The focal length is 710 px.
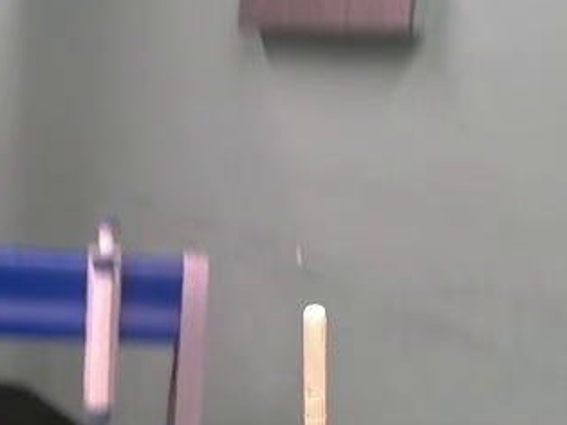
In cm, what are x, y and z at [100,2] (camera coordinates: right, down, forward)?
(-30.5, -34.8, 118.8)

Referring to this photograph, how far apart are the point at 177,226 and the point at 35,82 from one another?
0.472 m

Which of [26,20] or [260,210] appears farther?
[26,20]

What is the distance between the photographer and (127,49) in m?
1.149

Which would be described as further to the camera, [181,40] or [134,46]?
[134,46]

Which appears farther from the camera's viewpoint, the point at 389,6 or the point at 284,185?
the point at 284,185

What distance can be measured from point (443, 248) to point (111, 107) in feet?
2.119

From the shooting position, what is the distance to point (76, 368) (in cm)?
135.0

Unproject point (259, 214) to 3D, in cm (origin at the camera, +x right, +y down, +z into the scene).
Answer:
(-3.4, 0.3, 98.6)

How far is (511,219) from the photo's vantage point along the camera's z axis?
747 mm

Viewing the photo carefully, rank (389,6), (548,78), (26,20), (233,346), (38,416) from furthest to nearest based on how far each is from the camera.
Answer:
1. (26,20)
2. (233,346)
3. (38,416)
4. (389,6)
5. (548,78)

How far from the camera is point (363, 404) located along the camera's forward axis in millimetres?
890

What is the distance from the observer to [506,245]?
0.752 meters

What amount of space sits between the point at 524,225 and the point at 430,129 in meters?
0.150

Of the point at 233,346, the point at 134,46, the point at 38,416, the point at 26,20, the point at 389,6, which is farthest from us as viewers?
the point at 26,20

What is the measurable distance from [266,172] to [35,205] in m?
0.616

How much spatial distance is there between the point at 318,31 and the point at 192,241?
375 mm

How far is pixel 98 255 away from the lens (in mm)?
537

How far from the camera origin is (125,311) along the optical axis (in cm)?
56.2

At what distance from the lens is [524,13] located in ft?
2.373

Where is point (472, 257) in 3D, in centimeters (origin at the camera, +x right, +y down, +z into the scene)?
(20.6, 5.0, 78.0)

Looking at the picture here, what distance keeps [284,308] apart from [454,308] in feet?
0.841

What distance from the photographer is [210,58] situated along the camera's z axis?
1.026m
